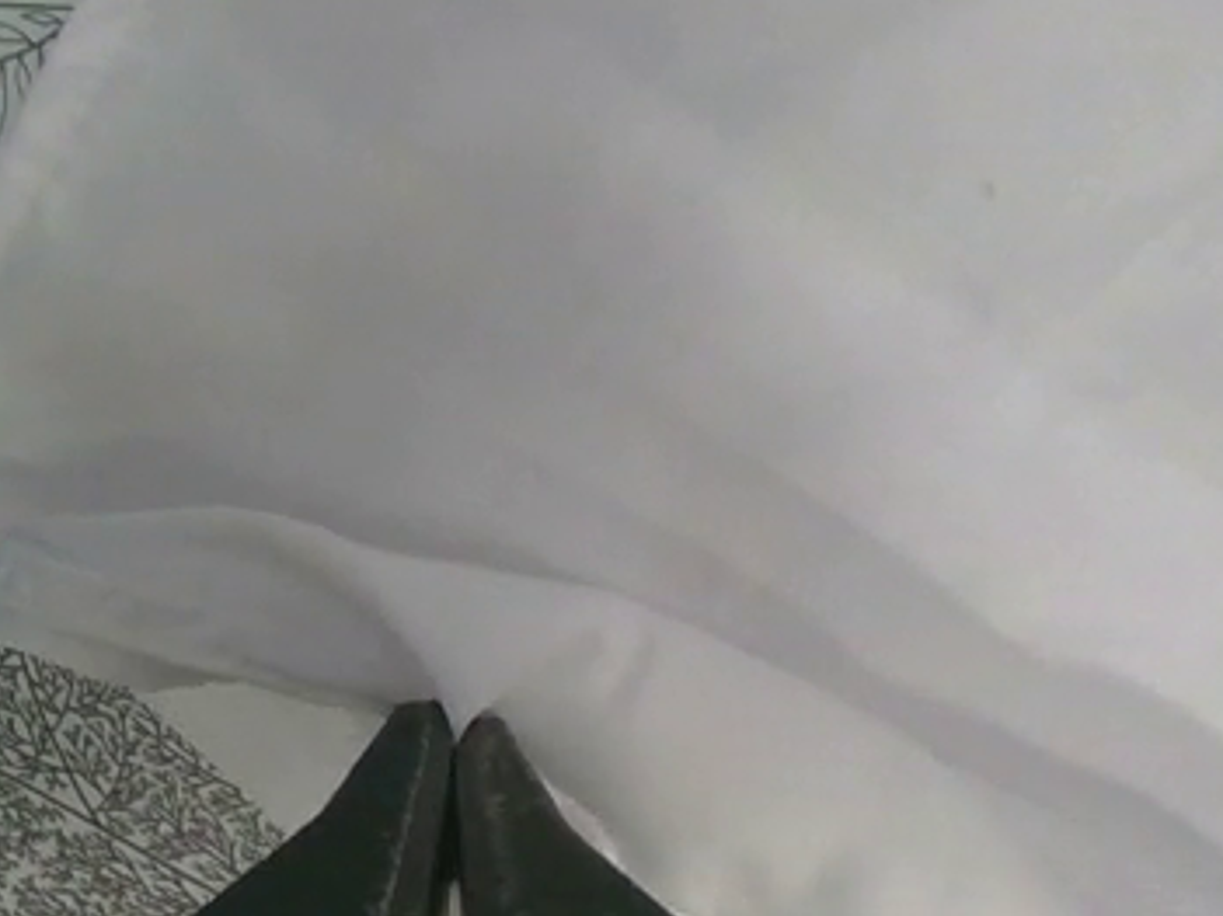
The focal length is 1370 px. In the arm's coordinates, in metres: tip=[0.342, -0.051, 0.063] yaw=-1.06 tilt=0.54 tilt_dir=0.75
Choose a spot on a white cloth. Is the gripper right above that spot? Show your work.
White cloth: at (876, 287)
Going straight down, the gripper lands at: (498, 606)
Gap right in the image ~ 0.046 m
Gap up in the image ~ 0.044 m
Image right, in the arm's axes = (cos(yaw), sin(yaw)) = (cos(-1.06), sin(-1.06)) = (0.489, -0.872)
Image up, in the arm's axes = (-sin(yaw), cos(yaw)) = (0.872, 0.489)
Move = gap right * image right + gap up * image up = 0.046 * (0.489, -0.872) + 0.044 * (0.872, 0.489) = (0.061, -0.019) m
Goal = tip + move = (0.342, -0.051) + (0.061, -0.019) = (0.403, -0.070) m
Distance to move = sqrt(0.061**2 + (-0.019)**2) = 0.064 m
Lined up (within 0.02 m)? 0.064 >= 0.02, so no
